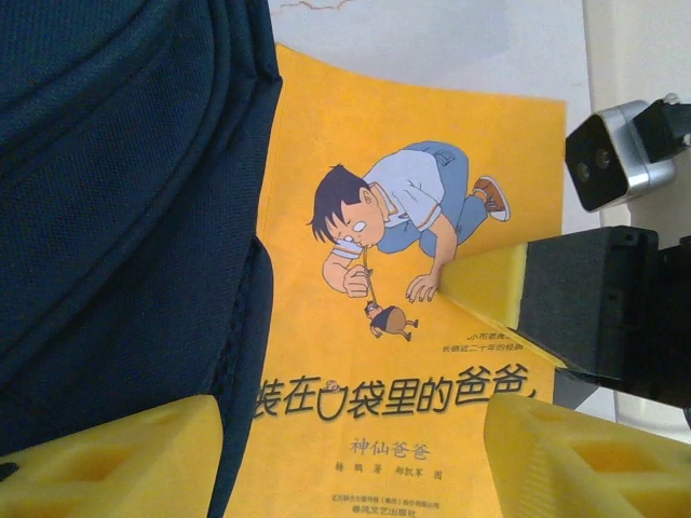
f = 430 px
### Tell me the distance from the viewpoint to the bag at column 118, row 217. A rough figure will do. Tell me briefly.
9 centimetres from the camera.

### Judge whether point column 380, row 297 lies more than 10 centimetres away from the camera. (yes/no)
Yes.

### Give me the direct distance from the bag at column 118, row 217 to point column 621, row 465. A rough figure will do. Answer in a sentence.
It comes to 11 centimetres.

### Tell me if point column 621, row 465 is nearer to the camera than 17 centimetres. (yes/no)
Yes.

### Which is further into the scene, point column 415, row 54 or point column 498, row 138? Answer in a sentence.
Point column 415, row 54 sits farther back.

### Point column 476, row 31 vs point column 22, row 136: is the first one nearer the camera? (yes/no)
No.

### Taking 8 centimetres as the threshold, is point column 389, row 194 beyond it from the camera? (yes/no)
Yes.

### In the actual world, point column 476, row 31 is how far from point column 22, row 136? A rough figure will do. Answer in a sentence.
The distance is about 33 centimetres.

